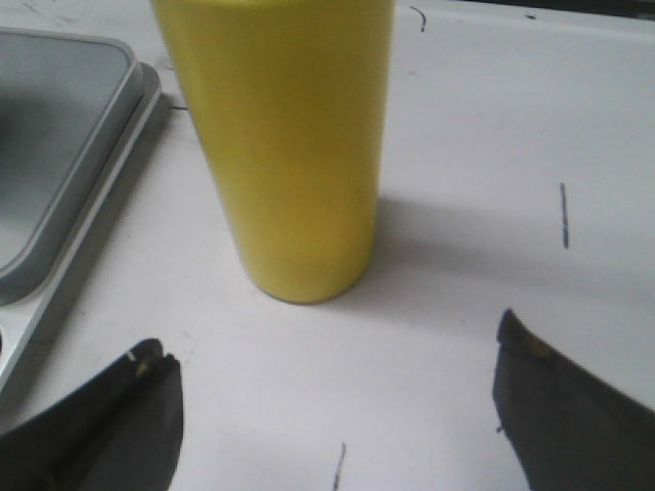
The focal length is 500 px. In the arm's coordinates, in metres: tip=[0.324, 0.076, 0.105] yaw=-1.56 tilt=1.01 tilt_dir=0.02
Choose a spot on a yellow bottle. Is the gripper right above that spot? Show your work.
Yellow bottle: pixel (282, 77)
Spot straight below the gripper: (343, 464)
Offset right in the image ≈ -0.010 m
Offset up in the image ≈ 0.058 m
Image right, in the arm's axes = (cos(yaw), sin(yaw)) = (cos(-1.56), sin(-1.56)) = (0.011, -1.000)
Image up, in the arm's axes = (-sin(yaw), cos(yaw)) = (1.000, 0.011)
Move = offset right · image right + offset up · image up = -0.010 · (0.011, -1.000) + 0.058 · (1.000, 0.011) = (0.058, 0.011) m
Target = tip + move = (0.324, 0.076) + (0.058, 0.011) = (0.382, 0.087) m
Length of the move = √(0.058² + 0.011²) = 0.059 m
Lined up (within 0.02 m)? 0.059 ≥ 0.02, so no
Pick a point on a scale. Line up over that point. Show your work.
Scale: pixel (78, 97)
Spot straight below the gripper: (343, 464)
Offset right in the image ≈ -0.121 m
Offset up in the image ≈ 0.156 m
Image right, in the arm's axes = (cos(yaw), sin(yaw)) = (cos(-1.56), sin(-1.56)) = (0.011, -1.000)
Image up, in the arm's axes = (-sin(yaw), cos(yaw)) = (1.000, 0.011)
Move = offset right · image right + offset up · image up = -0.121 · (0.011, -1.000) + 0.156 · (1.000, 0.011) = (0.155, 0.123) m
Target = tip + move = (0.324, 0.076) + (0.155, 0.123) = (0.479, 0.199) m
Length of the move = √(0.155² + 0.123²) = 0.198 m
Lined up already (within 0.02 m)? 0.198 ≥ 0.02, so no
